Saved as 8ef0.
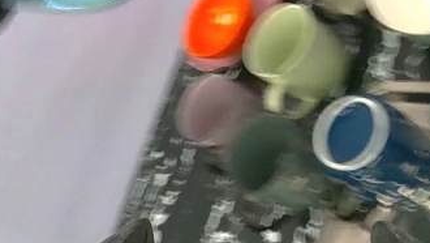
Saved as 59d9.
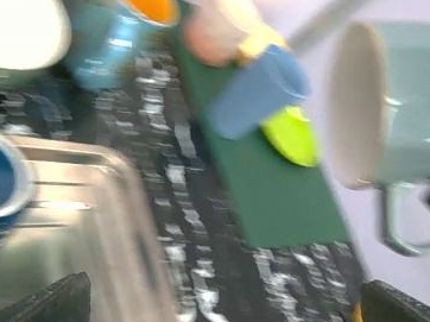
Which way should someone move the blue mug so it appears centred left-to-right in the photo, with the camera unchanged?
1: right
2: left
1
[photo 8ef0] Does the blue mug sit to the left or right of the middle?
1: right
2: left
1
